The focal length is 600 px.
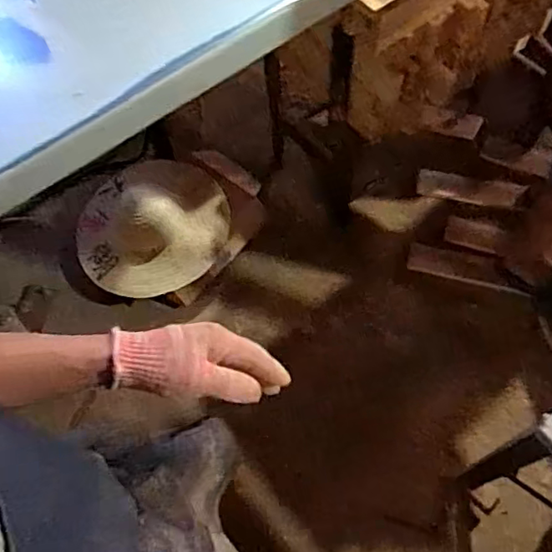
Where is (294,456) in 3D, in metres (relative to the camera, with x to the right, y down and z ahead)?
(0.048, 0.466, 1.549)

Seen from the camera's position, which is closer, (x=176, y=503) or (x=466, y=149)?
(x=176, y=503)

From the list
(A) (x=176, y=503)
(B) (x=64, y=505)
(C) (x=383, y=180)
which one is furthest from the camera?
(C) (x=383, y=180)

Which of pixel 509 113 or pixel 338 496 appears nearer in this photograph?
pixel 338 496

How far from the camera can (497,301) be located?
61.46 inches

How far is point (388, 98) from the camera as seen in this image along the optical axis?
43.91 inches

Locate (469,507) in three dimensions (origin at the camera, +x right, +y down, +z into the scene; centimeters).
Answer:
(45.4, 54.2, 139.7)

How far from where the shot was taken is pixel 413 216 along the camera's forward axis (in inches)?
66.21

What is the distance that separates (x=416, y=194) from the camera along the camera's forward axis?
5.666 feet

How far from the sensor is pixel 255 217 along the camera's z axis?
5.441 ft

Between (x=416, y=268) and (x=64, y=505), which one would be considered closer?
(x=64, y=505)

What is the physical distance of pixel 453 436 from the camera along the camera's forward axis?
4.885ft

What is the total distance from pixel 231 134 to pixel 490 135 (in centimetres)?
83.0

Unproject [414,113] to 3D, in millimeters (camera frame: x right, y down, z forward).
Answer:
(280, -329, 1197)

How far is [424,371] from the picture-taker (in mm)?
1566

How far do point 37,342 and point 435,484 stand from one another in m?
1.17

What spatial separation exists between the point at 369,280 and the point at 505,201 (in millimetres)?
447

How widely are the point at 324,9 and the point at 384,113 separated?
418 millimetres

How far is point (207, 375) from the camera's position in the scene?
1.811 ft

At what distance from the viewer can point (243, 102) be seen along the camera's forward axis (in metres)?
1.68

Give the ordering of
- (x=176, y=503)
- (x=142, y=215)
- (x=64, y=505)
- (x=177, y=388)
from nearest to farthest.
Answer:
(x=64, y=505), (x=177, y=388), (x=176, y=503), (x=142, y=215)

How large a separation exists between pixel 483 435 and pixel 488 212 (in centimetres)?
60.6

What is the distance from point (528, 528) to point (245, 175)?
3.708ft
